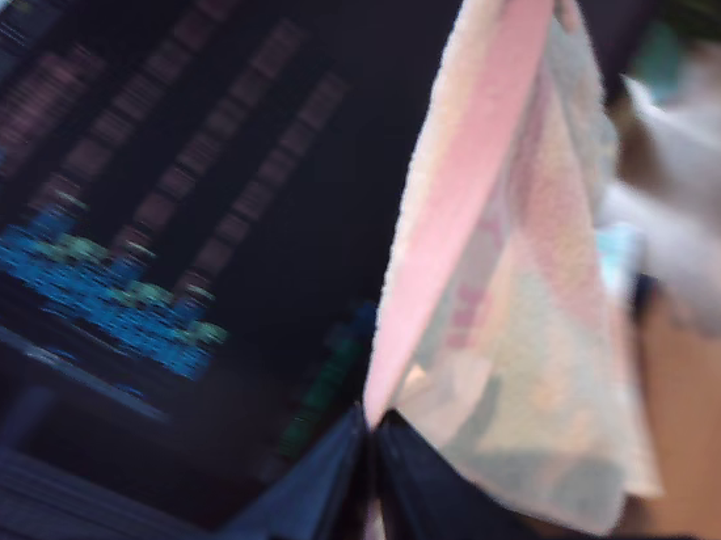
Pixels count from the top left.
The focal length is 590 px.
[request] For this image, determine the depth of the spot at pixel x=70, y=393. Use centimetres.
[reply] 25.2 centimetres
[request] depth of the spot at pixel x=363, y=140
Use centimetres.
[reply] 31.3 centimetres
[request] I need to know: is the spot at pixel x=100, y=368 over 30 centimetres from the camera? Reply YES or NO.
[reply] NO
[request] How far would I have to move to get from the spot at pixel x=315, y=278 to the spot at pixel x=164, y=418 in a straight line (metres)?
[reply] 0.099 metres
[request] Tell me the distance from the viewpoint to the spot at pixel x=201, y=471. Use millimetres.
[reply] 281 millimetres
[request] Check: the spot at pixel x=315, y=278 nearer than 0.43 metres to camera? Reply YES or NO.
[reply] YES
